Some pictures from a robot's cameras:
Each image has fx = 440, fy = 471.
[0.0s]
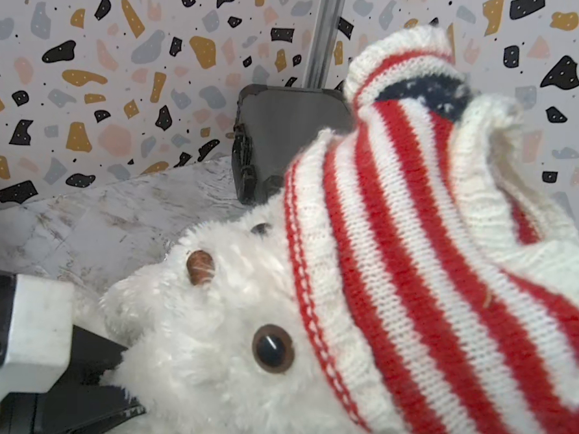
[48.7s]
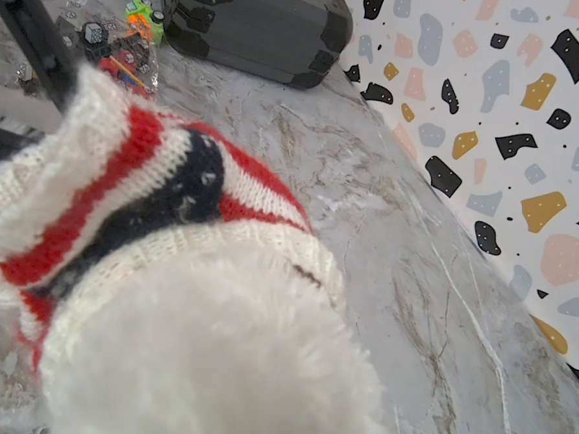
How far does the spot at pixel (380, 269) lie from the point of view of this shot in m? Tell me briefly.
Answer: The depth is 0.480 m.
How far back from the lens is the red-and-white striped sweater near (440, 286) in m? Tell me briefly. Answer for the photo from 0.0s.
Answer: That's 0.126 m.
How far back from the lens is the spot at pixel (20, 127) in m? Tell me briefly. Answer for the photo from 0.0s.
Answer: Maybe 0.625 m.
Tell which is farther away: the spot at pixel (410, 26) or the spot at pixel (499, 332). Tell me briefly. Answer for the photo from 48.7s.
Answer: That's the spot at pixel (410, 26).
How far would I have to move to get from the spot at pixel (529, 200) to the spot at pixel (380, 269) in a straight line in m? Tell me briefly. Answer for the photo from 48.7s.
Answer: 0.251 m or so.
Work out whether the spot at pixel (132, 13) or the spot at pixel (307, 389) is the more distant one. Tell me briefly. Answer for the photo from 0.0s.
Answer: The spot at pixel (132, 13) lies farther out.
